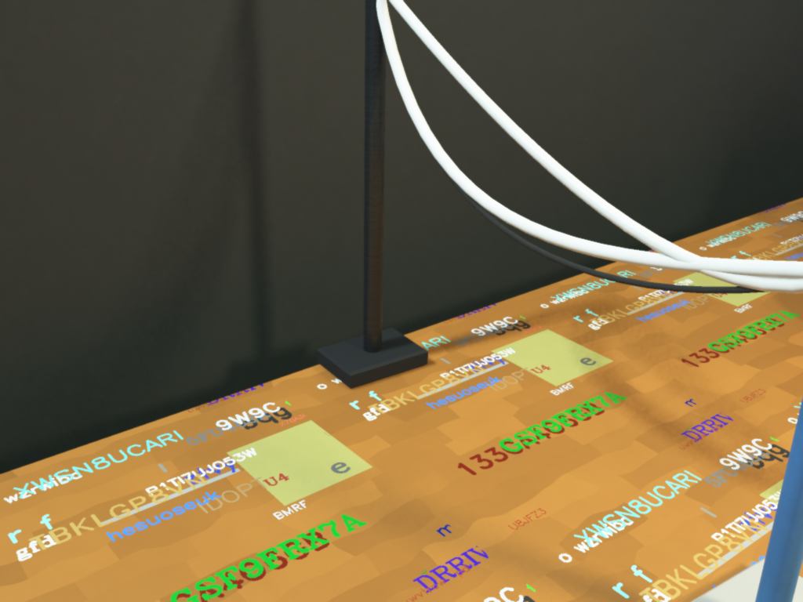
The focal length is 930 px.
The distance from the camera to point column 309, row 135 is 81.5 centimeters.
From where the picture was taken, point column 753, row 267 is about 43.1 centimeters away.
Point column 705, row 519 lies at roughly 58.5 centimeters from the camera.
